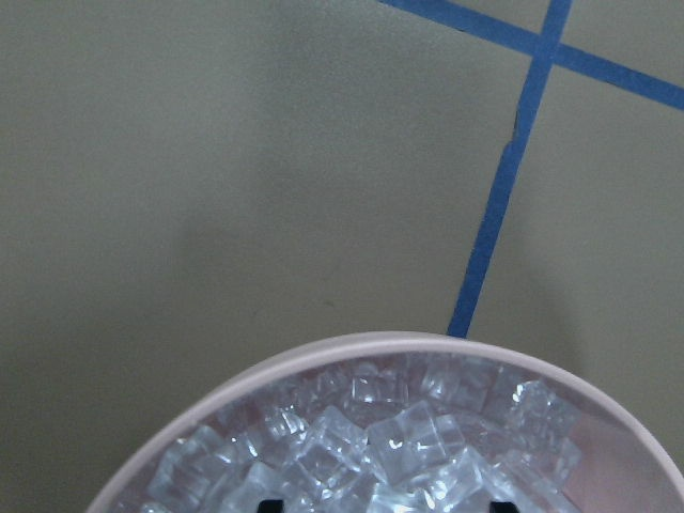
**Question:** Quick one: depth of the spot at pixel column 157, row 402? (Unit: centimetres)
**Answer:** 22.1 centimeters

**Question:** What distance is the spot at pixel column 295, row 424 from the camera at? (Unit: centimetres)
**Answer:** 18.3 centimeters

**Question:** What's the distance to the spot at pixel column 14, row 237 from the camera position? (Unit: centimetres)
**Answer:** 20.8 centimeters

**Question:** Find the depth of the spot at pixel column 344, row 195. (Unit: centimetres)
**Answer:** 22.3 centimeters

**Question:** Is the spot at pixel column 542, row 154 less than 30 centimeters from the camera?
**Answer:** yes

